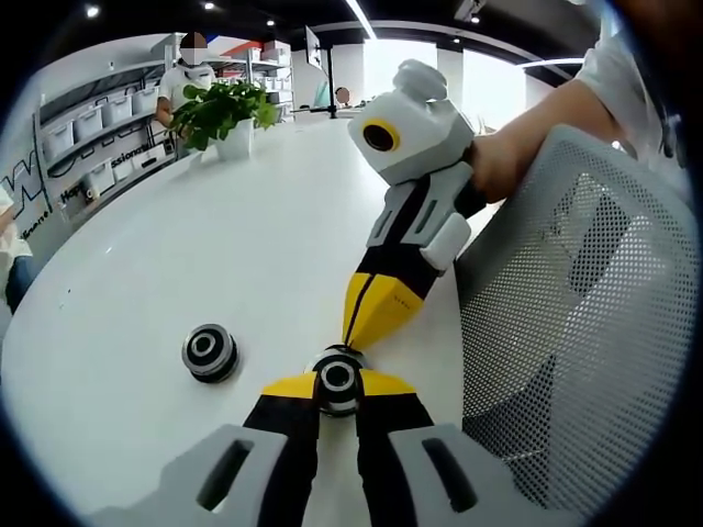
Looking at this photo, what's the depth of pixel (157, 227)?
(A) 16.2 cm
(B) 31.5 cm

(B)

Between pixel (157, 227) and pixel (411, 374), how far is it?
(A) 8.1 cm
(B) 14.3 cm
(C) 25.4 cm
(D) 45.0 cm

(D)

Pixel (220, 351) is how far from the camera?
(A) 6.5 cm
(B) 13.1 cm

(B)

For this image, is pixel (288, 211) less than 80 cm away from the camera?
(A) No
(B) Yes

(B)

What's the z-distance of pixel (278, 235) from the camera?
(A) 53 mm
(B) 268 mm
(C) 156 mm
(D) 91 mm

(B)

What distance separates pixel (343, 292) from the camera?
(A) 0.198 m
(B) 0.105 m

(A)

